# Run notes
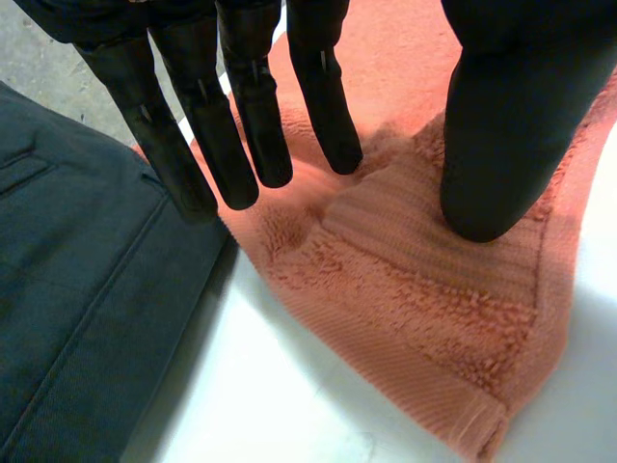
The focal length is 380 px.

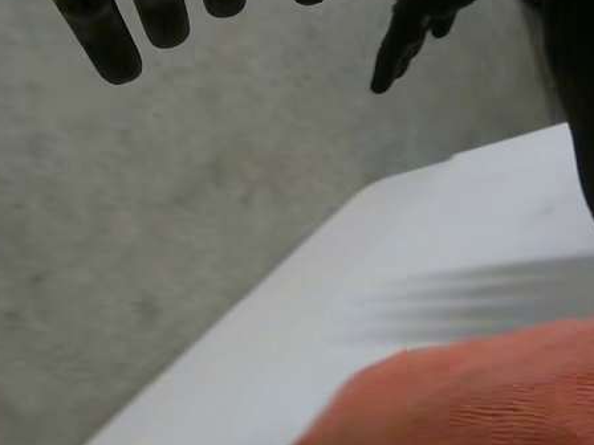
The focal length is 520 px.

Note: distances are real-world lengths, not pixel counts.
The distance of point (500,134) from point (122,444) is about 109 centimeters.
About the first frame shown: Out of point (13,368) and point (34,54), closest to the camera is point (13,368).
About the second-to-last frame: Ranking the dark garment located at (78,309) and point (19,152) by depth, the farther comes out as point (19,152).
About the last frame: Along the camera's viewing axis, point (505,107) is 130 centimeters out.
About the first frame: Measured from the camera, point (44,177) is 18 centimeters away.
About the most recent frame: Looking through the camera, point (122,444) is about 51 centimeters away.
